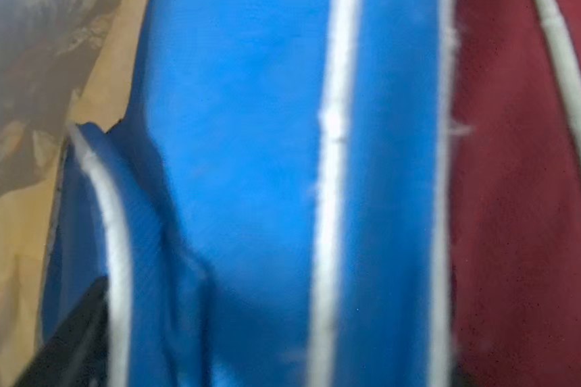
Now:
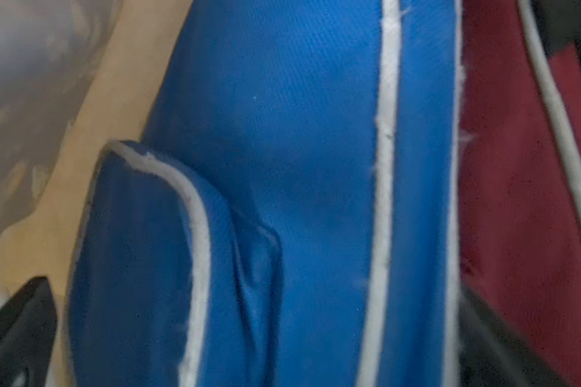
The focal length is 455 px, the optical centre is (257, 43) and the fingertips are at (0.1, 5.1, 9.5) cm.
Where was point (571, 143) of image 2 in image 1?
[574, 73]
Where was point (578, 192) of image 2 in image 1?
out of view
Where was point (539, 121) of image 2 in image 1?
[536, 50]
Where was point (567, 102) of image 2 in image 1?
[571, 25]
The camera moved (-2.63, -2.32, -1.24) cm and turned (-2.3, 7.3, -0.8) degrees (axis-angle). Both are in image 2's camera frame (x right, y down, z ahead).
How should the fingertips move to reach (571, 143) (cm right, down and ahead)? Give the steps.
In image 1: (574, 73)
Lens distortion: small
Corrected for the turn = (574, 73) rotated by (2.3, -7.3, 0.8) degrees = (494, 57)
Disparity in y = 57 - 143 = -86 px
Pixels from centre = 57 - 43 = 14 px
Depth = (focal length × move down - pixels from centre × move ahead) / disparity = (455 × (-2.32) - 14 × (-1.24)) / (-86) = (-1055.6 - (-17.36)) / (-86) = -1038.24 / (-86) = 12.1 cm
Right of the camera ≈ 8.4 cm
Down from the camera ≈ 2.5 cm
From the fingertips = (right, down, depth) - fingertips = (8.4, 2.5, 12.1) - (0.1, 5.1, 9.5) = (8.3, -2.6, 2.6) cm
Would the fingertips close on that exact spot? no
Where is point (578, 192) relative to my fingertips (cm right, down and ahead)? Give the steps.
In image 1: out of view, so can't triangulate
Depth ≈ 11.2 cm
Right of the camera ≈ 8.0 cm
Down from the camera ≈ 3.4 cm
From the fingertips = (right, down, depth) - fingertips = (8.0, 3.4, 11.2) - (0.1, 5.1, 9.5) = (7.9, -1.7, 1.7) cm
Would the fingertips close on that exact spot? no
